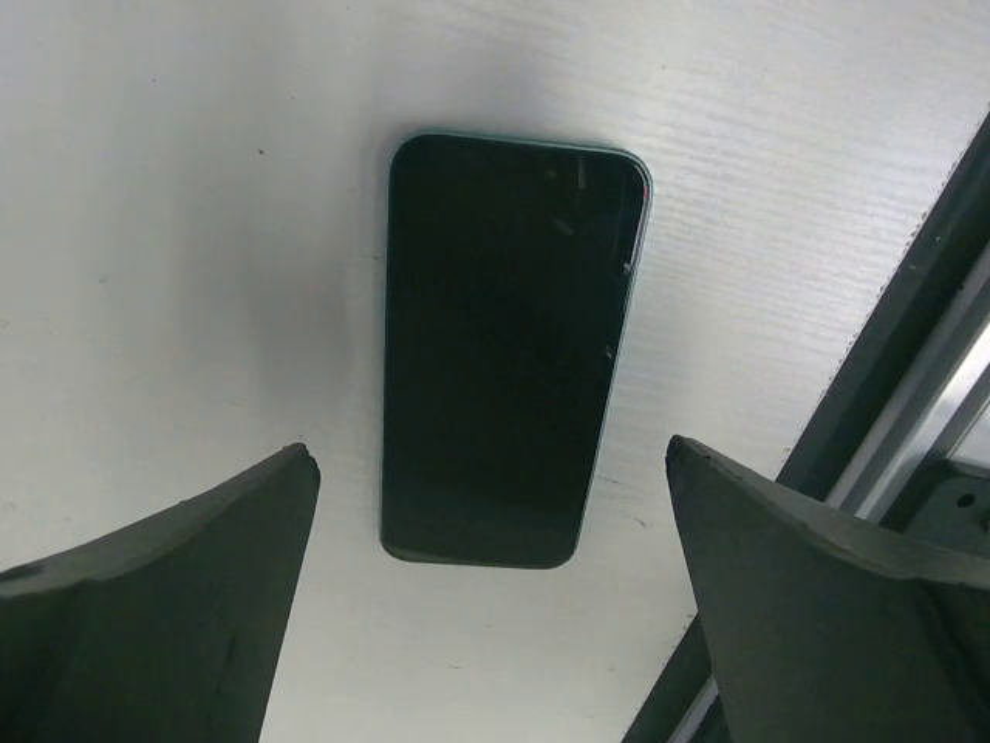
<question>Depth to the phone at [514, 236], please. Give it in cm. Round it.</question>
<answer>About 17 cm.</answer>
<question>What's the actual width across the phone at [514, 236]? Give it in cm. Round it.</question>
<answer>About 7 cm.</answer>
